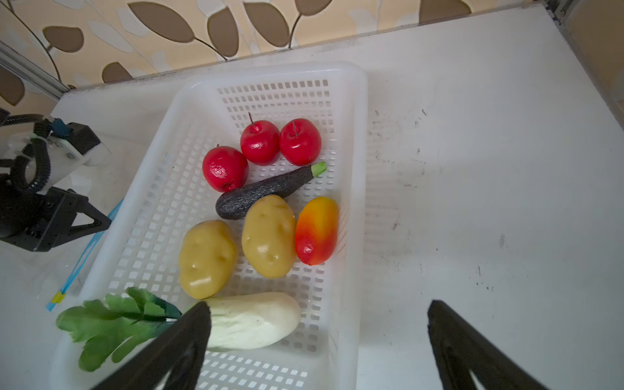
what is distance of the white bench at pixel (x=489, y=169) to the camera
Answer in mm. Approximately 285 mm.
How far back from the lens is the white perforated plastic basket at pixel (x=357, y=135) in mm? Approximately 221 mm.
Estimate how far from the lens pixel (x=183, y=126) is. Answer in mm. Approximately 301 mm.
